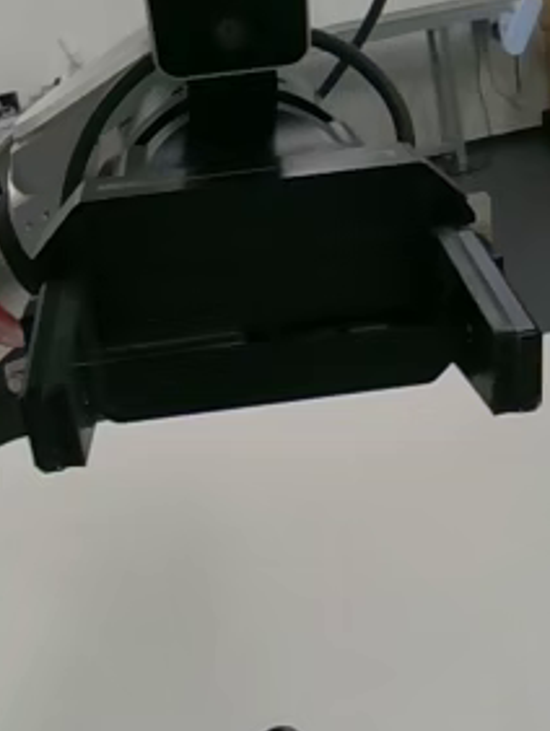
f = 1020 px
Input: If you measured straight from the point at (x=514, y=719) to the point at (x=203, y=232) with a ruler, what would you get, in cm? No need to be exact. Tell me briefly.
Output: Roughly 48 centimeters.
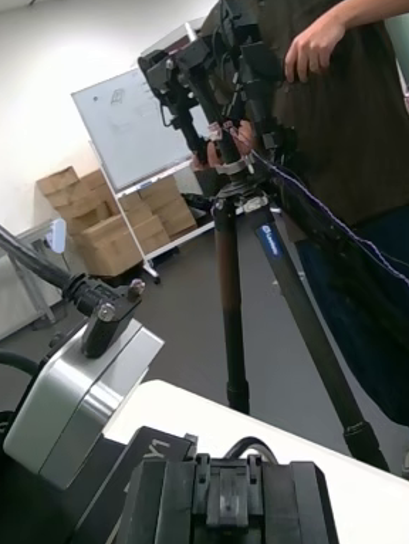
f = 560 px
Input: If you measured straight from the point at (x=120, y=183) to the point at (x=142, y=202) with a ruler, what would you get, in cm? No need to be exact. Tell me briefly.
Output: Roughly 46 centimeters.
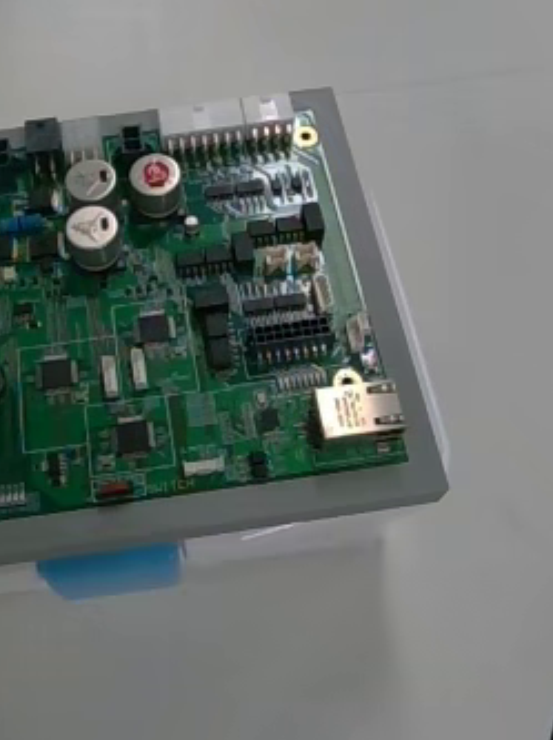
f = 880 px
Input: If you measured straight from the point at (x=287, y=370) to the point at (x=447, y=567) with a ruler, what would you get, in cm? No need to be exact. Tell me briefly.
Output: Roughly 17 centimeters.
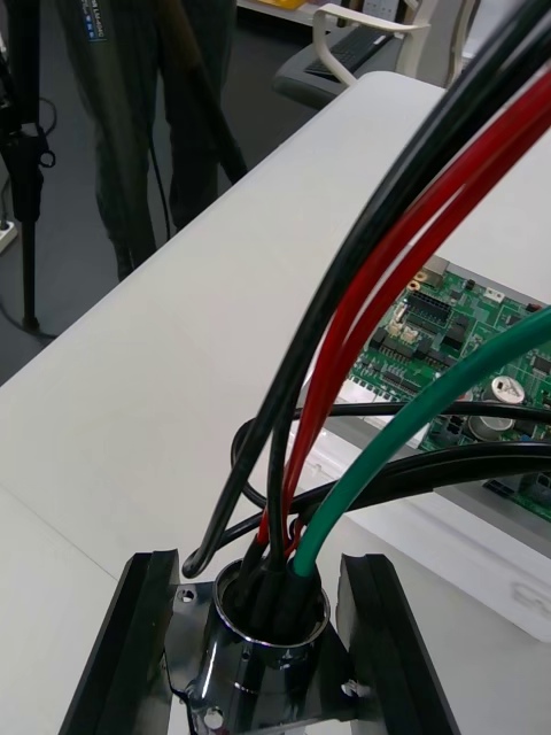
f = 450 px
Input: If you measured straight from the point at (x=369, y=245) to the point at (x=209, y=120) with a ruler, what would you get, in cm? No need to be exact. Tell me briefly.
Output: Roughly 91 centimeters.
